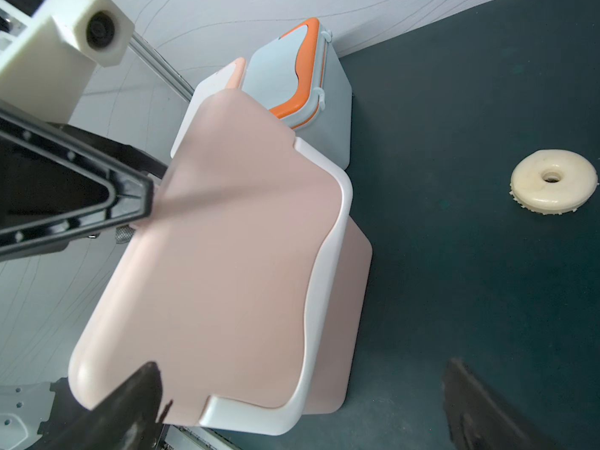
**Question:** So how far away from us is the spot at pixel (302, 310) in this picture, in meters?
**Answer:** 0.215 meters

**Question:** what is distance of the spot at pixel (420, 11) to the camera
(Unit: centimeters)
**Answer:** 54.5 centimeters

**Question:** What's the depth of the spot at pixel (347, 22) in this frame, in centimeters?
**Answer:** 59.7 centimeters

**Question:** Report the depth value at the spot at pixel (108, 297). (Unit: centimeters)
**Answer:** 14.3 centimeters

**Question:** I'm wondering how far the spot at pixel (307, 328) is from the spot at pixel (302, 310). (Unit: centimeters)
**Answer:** 1.3 centimeters

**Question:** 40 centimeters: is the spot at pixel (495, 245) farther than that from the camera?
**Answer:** no

